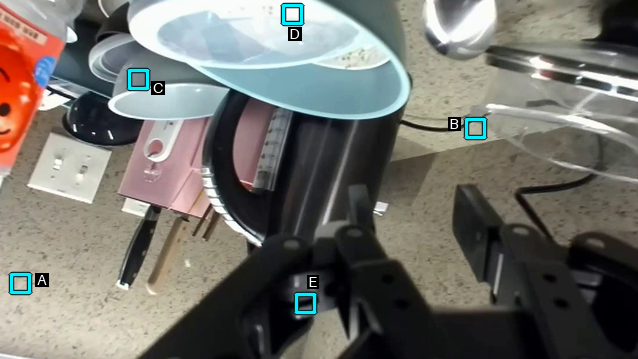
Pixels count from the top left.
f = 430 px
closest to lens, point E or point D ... Point E
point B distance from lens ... 60.2 centimeters
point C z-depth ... 44.6 centimeters
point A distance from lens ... 85.3 centimeters
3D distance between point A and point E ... 94.5 centimeters
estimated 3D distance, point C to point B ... 43.9 centimeters
